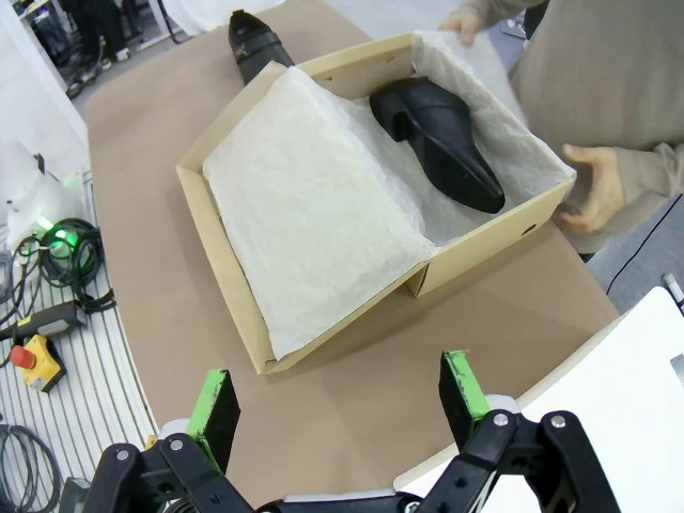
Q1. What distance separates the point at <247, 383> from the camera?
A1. 42.8 cm.

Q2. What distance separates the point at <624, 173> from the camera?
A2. 39.7 cm.

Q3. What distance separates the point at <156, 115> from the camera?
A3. 63.4 cm.

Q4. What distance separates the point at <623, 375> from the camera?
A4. 27.5 cm.

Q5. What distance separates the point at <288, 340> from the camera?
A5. 42.6 cm.

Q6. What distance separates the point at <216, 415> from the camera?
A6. 11.4 cm.

